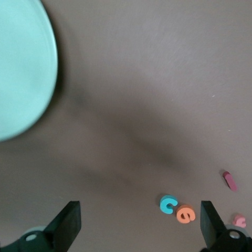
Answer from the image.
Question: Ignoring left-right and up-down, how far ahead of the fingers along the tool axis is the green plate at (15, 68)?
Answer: About 8 cm

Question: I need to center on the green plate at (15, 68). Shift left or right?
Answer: Left

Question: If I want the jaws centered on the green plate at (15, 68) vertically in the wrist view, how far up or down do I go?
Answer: Up by 12 cm

